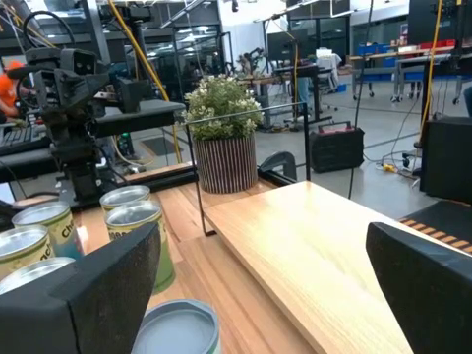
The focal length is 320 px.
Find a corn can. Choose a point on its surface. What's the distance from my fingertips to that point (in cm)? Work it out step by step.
Where the fingertips would meet: at (271, 232), depth ≈ 10.9 cm
Corn can: at (133, 193), depth ≈ 44.2 cm
Ahead = object depth − fingertip depth = 44.2 − 10.9 = 33.3 cm
Right of the fingertips ≈ -16.1 cm
Down from the fingertips ≈ 0.2 cm
Total distance = √(ahead² + right² + down²) = √(33.3² + (-16.1)² + 0.2²) = 37.0 cm
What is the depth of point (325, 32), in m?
4.418
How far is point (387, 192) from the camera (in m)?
2.428
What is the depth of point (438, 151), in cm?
214.7
